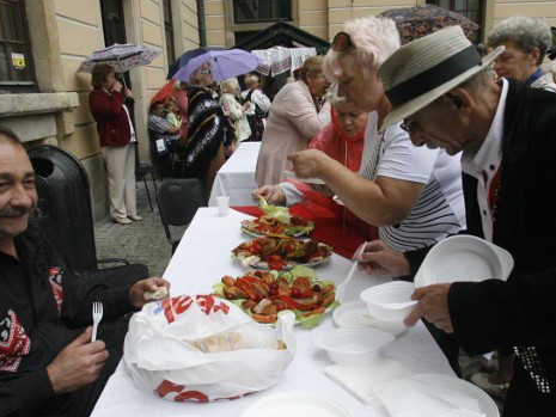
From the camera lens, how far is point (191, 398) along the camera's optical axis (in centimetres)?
133

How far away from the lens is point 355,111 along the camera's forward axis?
7.31ft

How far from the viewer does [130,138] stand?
6785 millimetres

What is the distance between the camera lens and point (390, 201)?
1910mm

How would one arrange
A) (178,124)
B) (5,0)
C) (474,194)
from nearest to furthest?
(474,194)
(5,0)
(178,124)

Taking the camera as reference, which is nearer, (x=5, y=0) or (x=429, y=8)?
(x=429, y=8)

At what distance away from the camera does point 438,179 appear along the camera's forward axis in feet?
6.74

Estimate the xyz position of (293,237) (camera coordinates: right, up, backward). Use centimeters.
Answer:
(9, -16, -269)

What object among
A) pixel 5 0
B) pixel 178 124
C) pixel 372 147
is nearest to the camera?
pixel 372 147

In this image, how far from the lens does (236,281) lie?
6.47 feet

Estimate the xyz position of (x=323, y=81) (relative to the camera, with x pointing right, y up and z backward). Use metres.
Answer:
(0.43, 1.20, -4.50)

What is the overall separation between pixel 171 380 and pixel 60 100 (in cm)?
512

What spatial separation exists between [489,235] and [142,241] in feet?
16.4

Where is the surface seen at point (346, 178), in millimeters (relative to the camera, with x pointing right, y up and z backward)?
(286, 125, -1981)

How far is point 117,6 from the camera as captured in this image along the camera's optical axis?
28.0 feet

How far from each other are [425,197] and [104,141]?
5.55 m

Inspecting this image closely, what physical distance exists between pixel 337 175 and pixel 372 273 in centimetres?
49

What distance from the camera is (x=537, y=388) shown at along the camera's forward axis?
1619 mm

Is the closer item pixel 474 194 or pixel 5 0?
pixel 474 194

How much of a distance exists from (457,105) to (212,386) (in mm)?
1059

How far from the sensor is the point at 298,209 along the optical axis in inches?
126

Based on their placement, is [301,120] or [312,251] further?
[301,120]

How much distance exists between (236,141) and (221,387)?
305 inches
